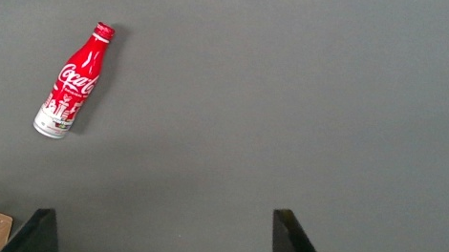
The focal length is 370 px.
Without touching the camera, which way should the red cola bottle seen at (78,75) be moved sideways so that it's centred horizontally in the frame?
right
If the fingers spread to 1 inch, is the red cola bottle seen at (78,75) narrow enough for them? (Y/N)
N
